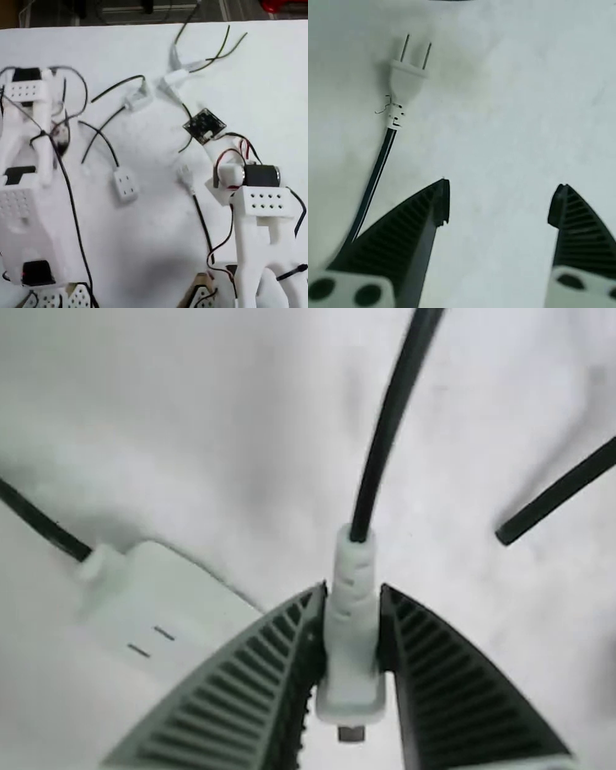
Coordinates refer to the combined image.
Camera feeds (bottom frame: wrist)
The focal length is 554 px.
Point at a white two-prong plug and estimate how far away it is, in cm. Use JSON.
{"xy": [349, 652], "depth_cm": 11.5}
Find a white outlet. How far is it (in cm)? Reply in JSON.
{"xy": [156, 620], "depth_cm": 15.5}
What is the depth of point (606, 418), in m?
0.132
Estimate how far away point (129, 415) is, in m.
0.137
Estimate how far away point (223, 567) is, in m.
0.165
